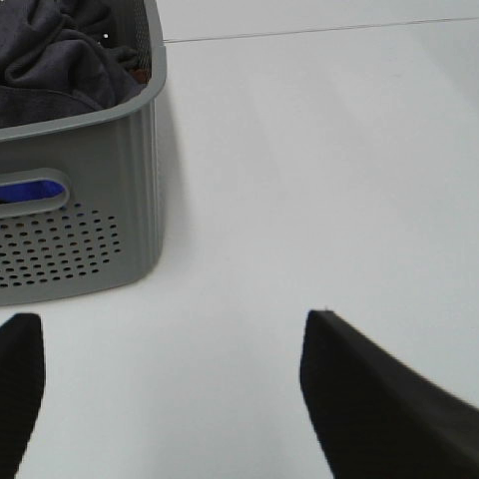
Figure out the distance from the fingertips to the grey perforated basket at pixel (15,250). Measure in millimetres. That's about 264mm.
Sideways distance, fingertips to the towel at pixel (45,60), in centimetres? Roughly 11.6cm left.
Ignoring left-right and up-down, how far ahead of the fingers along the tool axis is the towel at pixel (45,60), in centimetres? The towel at pixel (45,60): 40.2cm.
